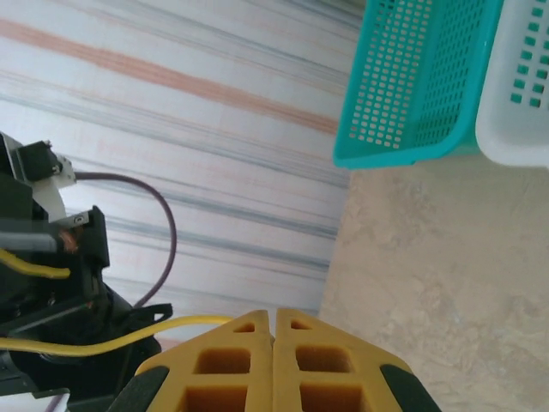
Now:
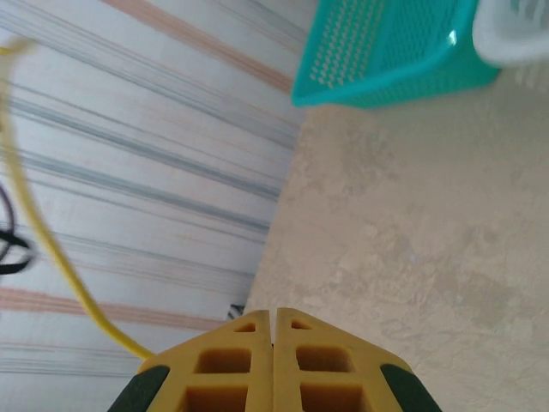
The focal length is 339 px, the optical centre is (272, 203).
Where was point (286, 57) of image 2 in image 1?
[334, 102]
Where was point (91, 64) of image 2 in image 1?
[164, 140]
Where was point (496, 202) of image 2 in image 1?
[534, 274]
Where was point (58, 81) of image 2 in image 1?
[140, 159]
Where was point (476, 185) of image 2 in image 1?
[514, 253]
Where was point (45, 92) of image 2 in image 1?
[131, 168]
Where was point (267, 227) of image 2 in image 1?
[327, 266]
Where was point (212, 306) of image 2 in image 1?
hidden
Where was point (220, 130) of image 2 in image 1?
[276, 180]
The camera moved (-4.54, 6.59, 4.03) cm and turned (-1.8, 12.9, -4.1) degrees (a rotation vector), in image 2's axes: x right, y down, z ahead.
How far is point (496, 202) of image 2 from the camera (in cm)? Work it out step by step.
Same point in image 1: (534, 274)
Lens distortion: small
With the camera's turn undone = (534, 274) rotated by (1.8, -12.9, 4.1) degrees = (423, 268)
Shift in x = 423 - 496 = -73 px
Pixels from centre = 423 - 272 = 151 px
Depth = (focal length · move right - pixels from centre · move ahead) / shift = (339 · (-4.54) - 151 · 4.03) / (-73) = (-1539.06 - 608.53) / (-73) = -2147.59 / (-73) = 29.4 cm
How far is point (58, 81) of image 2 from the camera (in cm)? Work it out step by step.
Same point in image 1: (140, 159)
Lens distortion: small
With the camera's turn undone = (140, 159) rotated by (1.8, -12.9, 4.1) degrees = (45, 128)
Shift in y = 128 - 81 = 47 px
Pixels from centre = 128 - 203 = -75 px
Depth = (focal length · move down - pixels from centre · move ahead) / shift = (339 · 6.59 - (-75) · 4.03) / 47 = (2234.01 - (-302.25)) / 47 = 2536.26 / 47 = 54.0 cm
